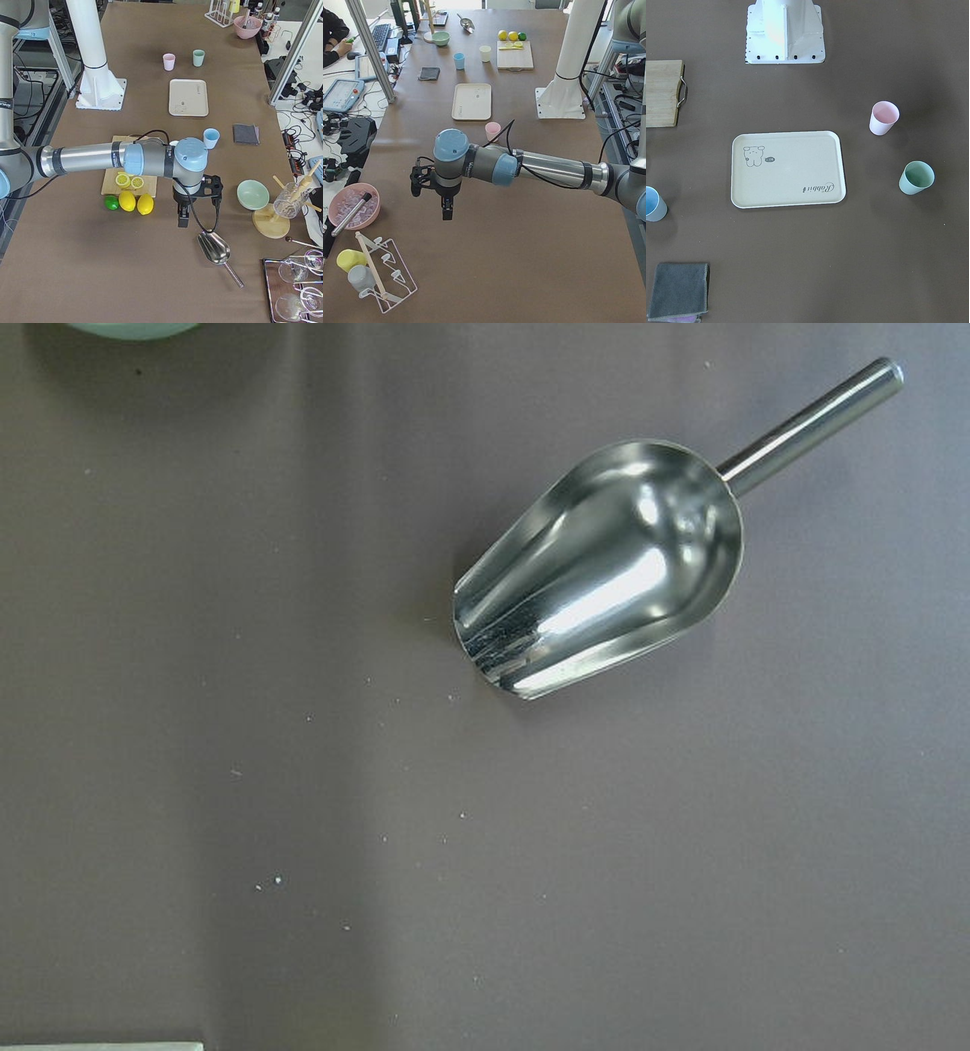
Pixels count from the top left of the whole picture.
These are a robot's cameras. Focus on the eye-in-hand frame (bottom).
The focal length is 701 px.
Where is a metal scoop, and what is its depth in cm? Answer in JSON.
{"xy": [606, 573], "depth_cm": 35.0}
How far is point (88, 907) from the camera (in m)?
0.366
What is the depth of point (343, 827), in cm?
37.0
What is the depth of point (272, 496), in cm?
36.8
